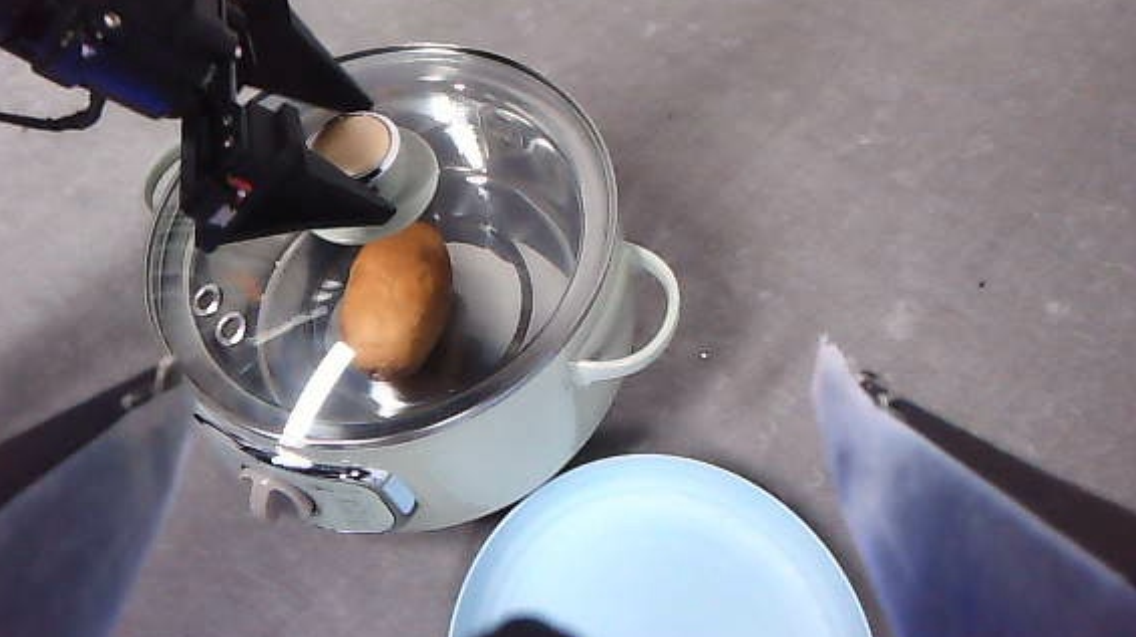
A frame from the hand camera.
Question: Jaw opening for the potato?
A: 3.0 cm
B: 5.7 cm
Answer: B

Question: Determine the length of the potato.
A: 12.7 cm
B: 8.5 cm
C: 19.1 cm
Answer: B

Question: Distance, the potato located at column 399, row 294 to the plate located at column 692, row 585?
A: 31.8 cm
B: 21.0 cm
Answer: B

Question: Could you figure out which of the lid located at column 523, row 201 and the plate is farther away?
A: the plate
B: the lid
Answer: B

